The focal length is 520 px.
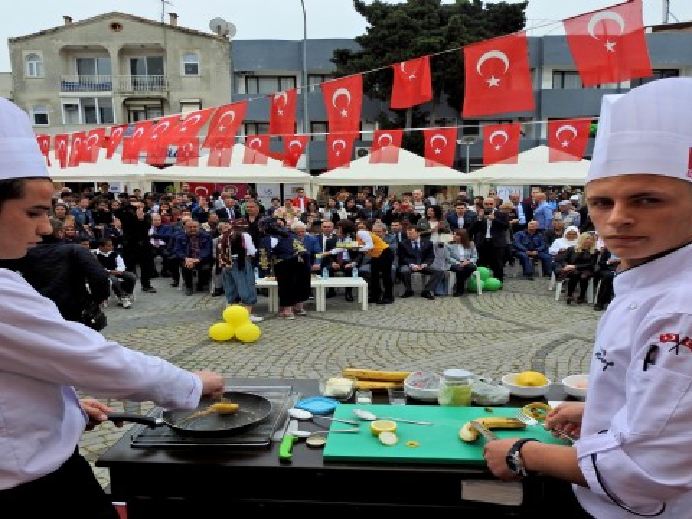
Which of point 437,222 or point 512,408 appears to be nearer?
point 512,408

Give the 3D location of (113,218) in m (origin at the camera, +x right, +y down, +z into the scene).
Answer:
(-5.91, -1.04, 13.29)

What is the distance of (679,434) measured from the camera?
1.26 m

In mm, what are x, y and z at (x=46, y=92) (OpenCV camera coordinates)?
(-18315, -10192, 32043)

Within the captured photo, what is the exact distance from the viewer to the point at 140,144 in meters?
14.3

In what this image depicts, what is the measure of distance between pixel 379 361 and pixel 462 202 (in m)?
7.28

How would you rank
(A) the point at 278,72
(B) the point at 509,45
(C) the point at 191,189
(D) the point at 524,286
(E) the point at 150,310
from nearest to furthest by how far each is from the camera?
1. (B) the point at 509,45
2. (E) the point at 150,310
3. (D) the point at 524,286
4. (C) the point at 191,189
5. (A) the point at 278,72

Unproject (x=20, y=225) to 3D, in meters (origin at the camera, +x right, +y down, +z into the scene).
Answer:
(-0.98, -0.10, 1.57)

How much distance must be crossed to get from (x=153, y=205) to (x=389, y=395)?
1578cm

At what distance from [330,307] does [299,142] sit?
20.9 ft

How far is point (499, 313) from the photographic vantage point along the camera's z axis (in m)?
9.66

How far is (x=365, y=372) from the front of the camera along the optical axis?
2.88m

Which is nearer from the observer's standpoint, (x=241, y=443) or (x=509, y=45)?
(x=241, y=443)

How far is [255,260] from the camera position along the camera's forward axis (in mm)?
9894

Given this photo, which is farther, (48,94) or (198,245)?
(48,94)

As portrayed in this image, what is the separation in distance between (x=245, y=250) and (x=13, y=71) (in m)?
31.0

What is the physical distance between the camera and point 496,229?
12.7 m

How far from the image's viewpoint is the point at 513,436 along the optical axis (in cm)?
212

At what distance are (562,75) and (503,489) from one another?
3188 cm

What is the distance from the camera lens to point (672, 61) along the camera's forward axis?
1117 inches

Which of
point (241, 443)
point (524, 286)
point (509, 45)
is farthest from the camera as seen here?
point (524, 286)

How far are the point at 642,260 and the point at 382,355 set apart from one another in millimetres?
5714

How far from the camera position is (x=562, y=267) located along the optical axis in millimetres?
10770
